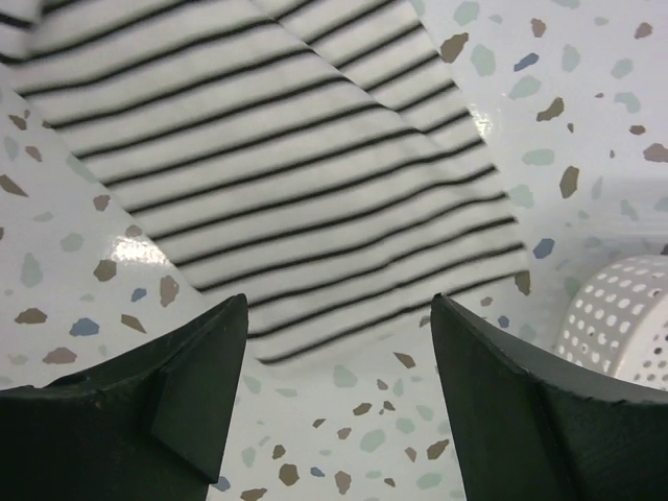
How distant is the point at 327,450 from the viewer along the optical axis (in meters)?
0.297

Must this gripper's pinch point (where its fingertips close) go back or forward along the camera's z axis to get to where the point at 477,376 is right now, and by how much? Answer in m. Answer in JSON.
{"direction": "back", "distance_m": 0.049}

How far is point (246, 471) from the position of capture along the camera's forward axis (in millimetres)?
295

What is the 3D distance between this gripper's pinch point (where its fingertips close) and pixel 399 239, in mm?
125

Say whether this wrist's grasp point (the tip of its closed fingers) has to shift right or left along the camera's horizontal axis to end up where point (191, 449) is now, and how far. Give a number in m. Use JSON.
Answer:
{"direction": "left", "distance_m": 0.034}

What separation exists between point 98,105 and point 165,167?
49mm

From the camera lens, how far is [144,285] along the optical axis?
0.258m

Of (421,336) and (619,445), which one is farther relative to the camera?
(421,336)

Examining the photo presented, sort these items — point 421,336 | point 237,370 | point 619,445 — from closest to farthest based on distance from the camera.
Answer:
point 619,445, point 237,370, point 421,336

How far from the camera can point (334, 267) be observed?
0.265 m

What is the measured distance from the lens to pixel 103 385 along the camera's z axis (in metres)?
0.067

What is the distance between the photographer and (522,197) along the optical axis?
26.5 cm

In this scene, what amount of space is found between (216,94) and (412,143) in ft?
0.391

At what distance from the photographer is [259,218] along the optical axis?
0.254 meters

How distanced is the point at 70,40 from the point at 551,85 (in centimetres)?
27.9

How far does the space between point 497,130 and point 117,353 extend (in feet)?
0.925

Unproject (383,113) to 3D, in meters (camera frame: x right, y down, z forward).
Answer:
(0.025, -0.086, 0.246)

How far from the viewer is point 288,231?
0.257 m

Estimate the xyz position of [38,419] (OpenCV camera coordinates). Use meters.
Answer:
(-0.036, 0.019, 0.048)

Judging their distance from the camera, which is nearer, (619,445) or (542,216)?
(619,445)

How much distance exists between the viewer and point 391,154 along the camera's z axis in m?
0.252

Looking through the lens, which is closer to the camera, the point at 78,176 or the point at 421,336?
the point at 78,176

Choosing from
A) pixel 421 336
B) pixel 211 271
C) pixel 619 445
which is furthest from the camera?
pixel 421 336

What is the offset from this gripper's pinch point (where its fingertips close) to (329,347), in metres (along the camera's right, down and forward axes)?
(-0.007, 0.043, 0.129)

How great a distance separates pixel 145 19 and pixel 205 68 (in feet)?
0.129

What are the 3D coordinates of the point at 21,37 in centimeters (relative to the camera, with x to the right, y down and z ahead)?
(-17.4, -11.9, 22.0)

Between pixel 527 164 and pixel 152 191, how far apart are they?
23.3 cm
